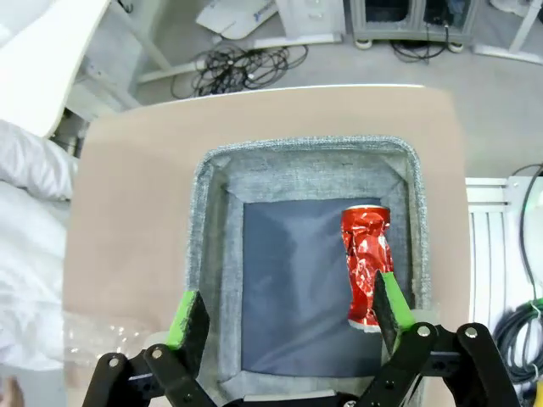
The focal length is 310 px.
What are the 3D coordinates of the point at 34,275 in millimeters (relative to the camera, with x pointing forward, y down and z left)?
(389, 110, 393)

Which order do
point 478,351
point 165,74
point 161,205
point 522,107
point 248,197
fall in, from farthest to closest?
point 165,74
point 522,107
point 161,205
point 248,197
point 478,351

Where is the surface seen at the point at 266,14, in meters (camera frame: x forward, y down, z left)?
(1.468, -1.067, 0.036)

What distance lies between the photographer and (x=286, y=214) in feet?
1.164

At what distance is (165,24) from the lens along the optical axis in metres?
1.687

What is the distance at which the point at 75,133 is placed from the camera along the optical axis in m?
1.535

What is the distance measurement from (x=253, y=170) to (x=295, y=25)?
49.41 inches

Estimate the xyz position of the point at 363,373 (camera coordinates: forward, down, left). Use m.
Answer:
(0.295, 0.182, -0.099)

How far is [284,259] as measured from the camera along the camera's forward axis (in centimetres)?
34.5

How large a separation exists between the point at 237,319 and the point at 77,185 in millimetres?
364

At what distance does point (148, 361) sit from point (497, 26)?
6.393 ft

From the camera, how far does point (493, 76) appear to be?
1.120 m

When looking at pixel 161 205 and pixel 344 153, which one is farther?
pixel 161 205

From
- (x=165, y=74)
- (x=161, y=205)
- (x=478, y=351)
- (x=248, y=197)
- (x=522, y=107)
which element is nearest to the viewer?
(x=478, y=351)

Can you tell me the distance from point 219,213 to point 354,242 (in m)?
0.160

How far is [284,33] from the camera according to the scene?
144.1cm

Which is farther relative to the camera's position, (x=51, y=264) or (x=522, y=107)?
(x=522, y=107)

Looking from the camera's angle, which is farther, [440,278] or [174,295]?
[174,295]

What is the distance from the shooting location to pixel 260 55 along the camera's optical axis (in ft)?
4.695

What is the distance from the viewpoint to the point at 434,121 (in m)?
0.345

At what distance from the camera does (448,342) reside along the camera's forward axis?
0.087 meters

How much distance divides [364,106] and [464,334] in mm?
340

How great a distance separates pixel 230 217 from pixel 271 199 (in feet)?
0.174
